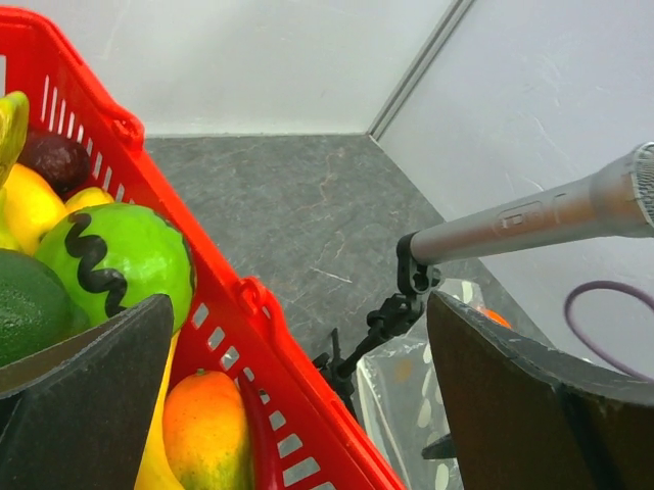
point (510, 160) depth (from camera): 0.858 meters
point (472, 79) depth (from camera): 0.883 meters
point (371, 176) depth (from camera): 0.905 meters
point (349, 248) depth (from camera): 0.720 meters
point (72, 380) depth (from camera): 0.082 meters
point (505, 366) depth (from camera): 0.092 meters
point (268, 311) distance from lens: 0.249 meters
